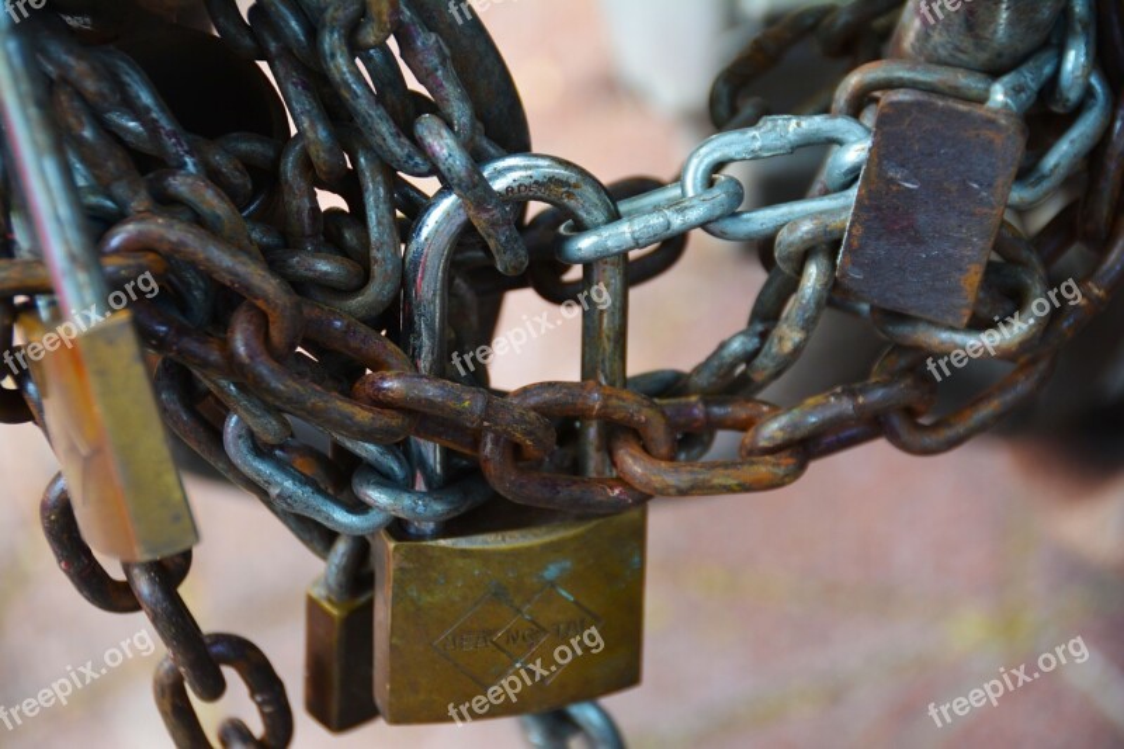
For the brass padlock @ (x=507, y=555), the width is 5.1 centimeters.
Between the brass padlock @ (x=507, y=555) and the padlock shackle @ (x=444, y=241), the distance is 6.6 centimeters.
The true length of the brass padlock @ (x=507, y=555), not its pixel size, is 10.7 centimeters.
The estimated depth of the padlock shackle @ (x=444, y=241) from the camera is 34.1 centimeters.
